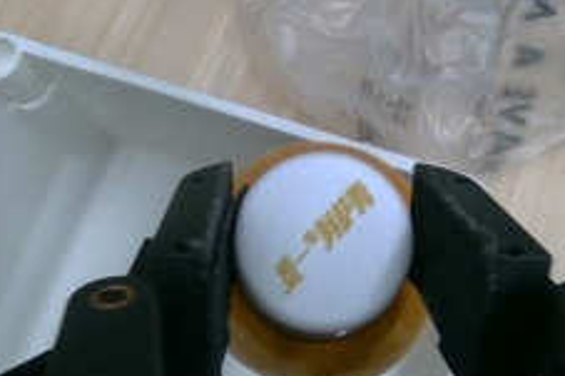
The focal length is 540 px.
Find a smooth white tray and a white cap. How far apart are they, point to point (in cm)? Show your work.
Smooth white tray: pixel (65, 143), depth ≈ 25.5 cm
White cap: pixel (322, 242), depth ≈ 8.9 cm
Gap in the image plane ≈ 10.9 cm
Depth gap = 25.5 - 8.9 = 16.6 cm
Straight-line distance = √(gap in the image plane² + depth gap²) = √(10.9² + 16.6²) = 19.9 cm
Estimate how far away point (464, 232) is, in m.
0.08
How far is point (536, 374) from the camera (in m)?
0.07
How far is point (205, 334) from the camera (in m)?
0.07
